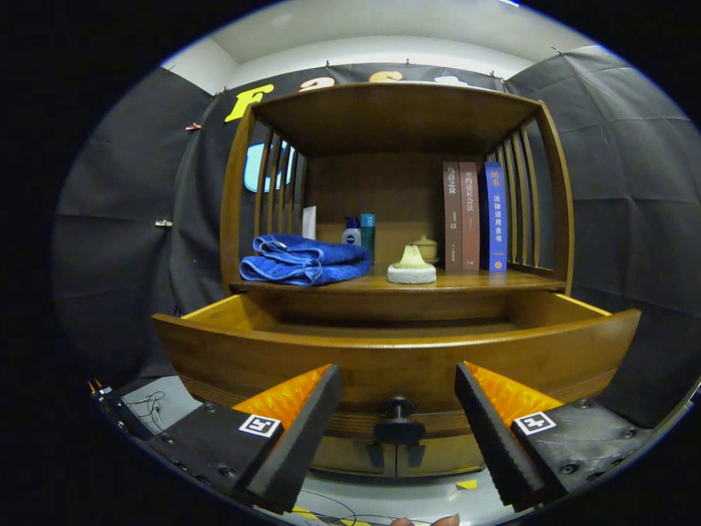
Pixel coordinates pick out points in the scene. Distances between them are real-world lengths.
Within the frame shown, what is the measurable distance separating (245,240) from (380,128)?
0.78m

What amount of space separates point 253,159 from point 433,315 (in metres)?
1.06

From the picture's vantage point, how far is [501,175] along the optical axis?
1.284 feet

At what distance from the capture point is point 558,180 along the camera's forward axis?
0.24 m

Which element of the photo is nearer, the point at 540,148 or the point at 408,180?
the point at 408,180

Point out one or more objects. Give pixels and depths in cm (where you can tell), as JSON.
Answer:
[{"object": "drawer knob", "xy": [398, 420]}, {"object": "folded blue towel", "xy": [304, 259], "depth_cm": 35.4}, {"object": "desk", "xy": [364, 283]}]

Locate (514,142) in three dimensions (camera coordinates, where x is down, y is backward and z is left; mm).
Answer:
(-312, -366, -334)

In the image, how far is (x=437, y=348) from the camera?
5.42 inches

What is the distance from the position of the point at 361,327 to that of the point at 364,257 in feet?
0.48

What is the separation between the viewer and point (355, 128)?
0.46 meters

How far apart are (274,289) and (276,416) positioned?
10.23 inches

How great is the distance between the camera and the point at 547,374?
0.12 metres

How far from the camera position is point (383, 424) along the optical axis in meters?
0.12

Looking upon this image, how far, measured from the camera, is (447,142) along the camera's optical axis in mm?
499

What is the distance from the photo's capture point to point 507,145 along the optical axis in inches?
15.95

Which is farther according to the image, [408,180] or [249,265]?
[408,180]

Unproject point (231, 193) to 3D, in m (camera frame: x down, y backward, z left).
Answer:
(-0.128, -0.342, 0.199)

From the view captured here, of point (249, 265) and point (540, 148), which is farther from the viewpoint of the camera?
point (540, 148)
